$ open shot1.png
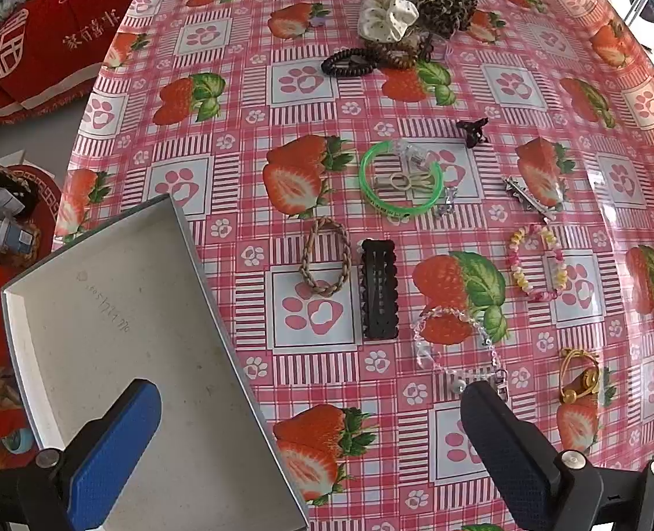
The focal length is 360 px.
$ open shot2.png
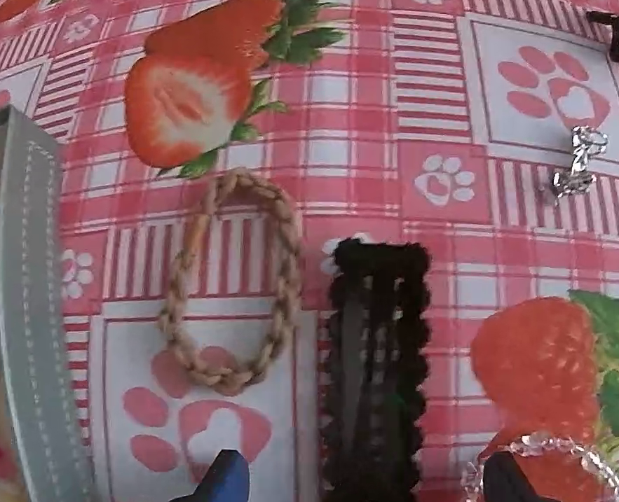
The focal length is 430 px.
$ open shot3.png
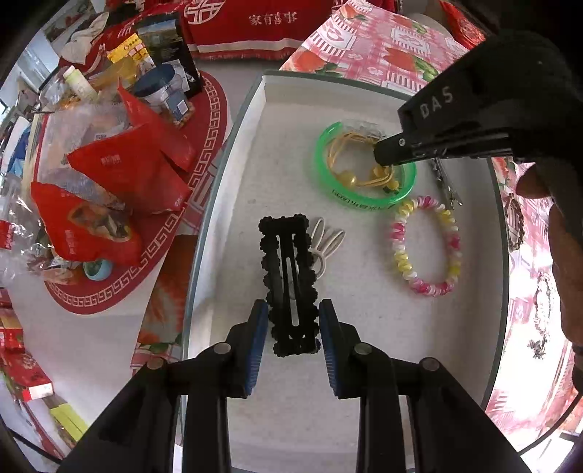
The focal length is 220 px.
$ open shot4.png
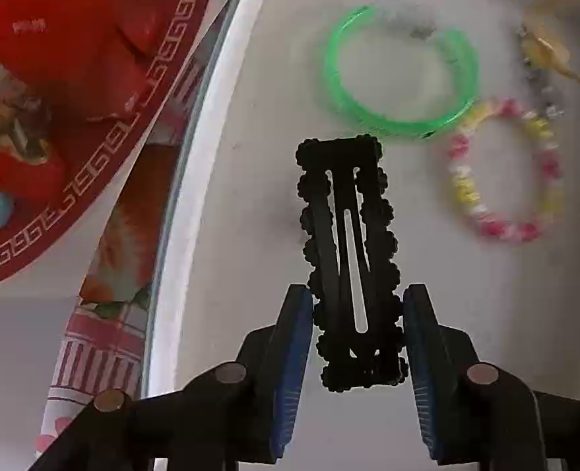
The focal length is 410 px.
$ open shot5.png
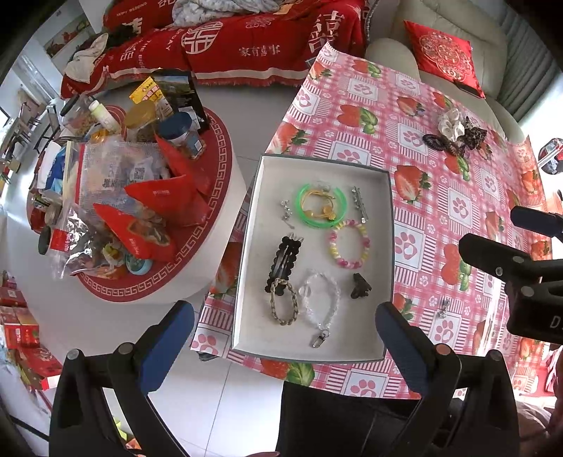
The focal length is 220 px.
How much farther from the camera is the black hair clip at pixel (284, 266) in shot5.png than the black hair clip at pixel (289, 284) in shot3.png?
0.171 metres
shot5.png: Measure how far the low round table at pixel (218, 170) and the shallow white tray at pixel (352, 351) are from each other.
0.556 metres
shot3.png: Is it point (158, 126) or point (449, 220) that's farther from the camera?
Point (158, 126)
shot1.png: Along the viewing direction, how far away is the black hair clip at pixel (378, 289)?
0.289 metres
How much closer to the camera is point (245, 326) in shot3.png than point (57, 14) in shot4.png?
0.153 metres
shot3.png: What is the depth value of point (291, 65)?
0.178 metres
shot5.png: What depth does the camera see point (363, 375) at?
0.270 metres
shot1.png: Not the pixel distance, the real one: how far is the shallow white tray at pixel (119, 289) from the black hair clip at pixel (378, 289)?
0.234 metres
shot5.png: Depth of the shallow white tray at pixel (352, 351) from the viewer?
0.275 metres
